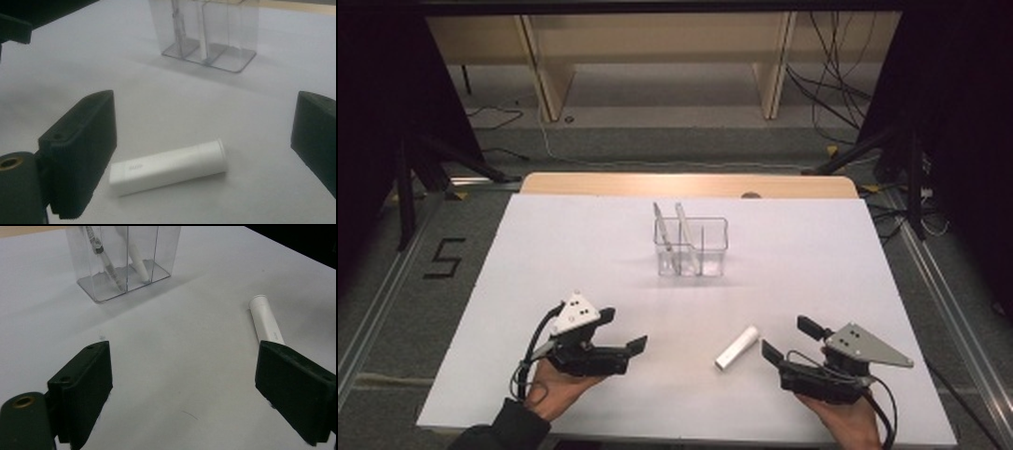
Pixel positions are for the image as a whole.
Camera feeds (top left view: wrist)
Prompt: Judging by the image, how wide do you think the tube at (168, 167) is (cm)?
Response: 2.4 cm

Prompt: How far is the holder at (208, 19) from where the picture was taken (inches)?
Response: 10.9 in

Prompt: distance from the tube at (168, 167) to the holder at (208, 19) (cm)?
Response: 17.0 cm

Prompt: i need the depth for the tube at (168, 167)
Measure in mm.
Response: 182 mm

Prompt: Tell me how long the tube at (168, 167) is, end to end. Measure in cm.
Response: 8.7 cm

